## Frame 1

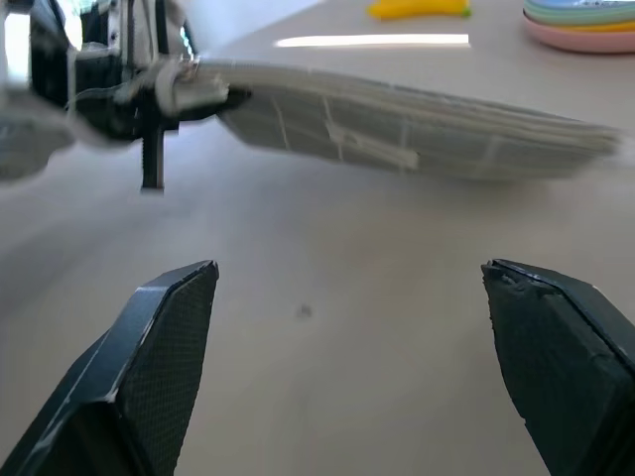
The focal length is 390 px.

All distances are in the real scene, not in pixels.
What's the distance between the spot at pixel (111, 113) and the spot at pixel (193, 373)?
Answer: Approximately 0.199 meters.
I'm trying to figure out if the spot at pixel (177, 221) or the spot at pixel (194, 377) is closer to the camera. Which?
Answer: It looks like the spot at pixel (194, 377) is nearer.
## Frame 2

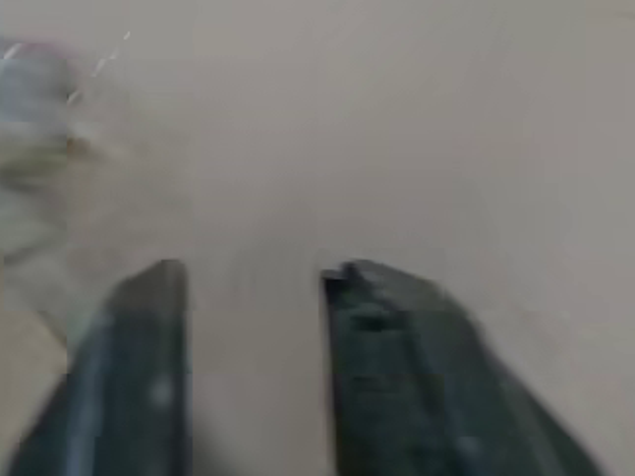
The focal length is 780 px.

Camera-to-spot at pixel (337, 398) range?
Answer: Roughly 0.082 meters from the viewpoint.
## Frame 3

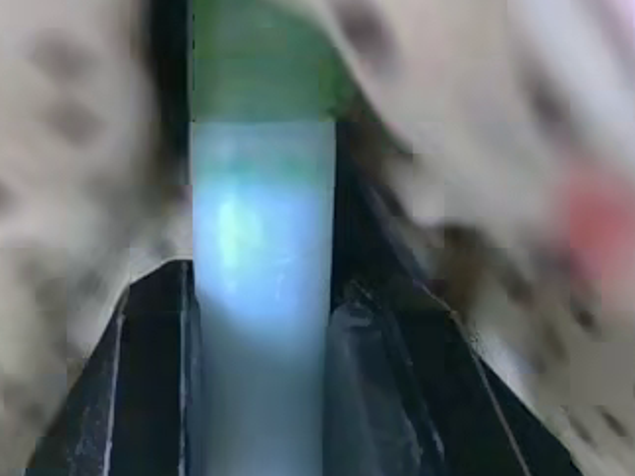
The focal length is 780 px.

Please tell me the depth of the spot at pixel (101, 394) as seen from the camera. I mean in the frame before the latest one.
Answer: About 0.066 meters.
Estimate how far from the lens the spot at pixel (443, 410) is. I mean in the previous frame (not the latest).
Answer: Around 0.068 meters.
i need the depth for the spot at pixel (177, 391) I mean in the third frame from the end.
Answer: Depth: 0.073 meters.
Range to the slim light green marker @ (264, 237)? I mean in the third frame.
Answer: Roughly 0.082 meters.
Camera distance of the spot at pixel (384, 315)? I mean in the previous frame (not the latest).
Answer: About 0.081 meters from the camera.
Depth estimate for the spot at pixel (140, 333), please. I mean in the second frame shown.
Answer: I'd estimate 0.073 meters.
